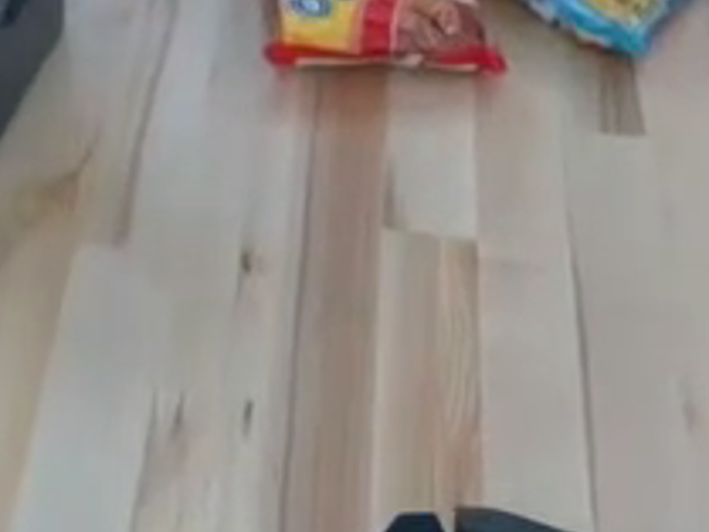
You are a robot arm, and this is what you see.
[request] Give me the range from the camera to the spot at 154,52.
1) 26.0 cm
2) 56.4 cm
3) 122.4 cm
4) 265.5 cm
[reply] 2)
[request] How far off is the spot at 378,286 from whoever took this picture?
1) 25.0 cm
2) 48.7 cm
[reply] 2)
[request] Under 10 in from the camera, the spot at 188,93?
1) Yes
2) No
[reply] 2)
